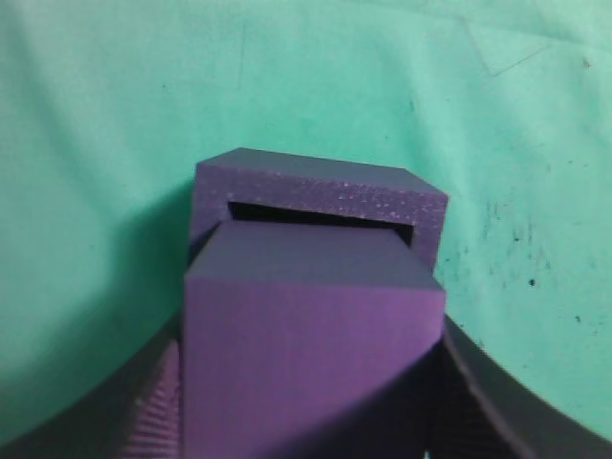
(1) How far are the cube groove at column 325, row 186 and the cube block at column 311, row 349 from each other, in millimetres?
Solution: 61 mm
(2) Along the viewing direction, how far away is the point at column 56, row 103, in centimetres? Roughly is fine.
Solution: 22 cm
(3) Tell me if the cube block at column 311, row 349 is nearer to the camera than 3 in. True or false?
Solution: false
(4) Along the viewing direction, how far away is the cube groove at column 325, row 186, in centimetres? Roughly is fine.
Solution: 15 cm
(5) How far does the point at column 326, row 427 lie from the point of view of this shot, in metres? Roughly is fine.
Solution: 0.10 m
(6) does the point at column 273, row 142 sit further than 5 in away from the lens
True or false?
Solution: true
